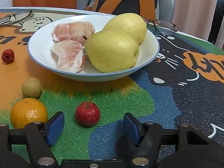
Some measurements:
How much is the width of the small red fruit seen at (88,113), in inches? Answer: 1 inch or so.
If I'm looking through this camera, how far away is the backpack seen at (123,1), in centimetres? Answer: It's 65 centimetres away.
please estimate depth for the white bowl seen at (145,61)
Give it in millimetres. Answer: Approximately 193 millimetres.
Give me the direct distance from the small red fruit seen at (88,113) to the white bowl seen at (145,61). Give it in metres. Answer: 0.10 metres or so.
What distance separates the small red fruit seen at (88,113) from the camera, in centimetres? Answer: I'd estimate 15 centimetres.
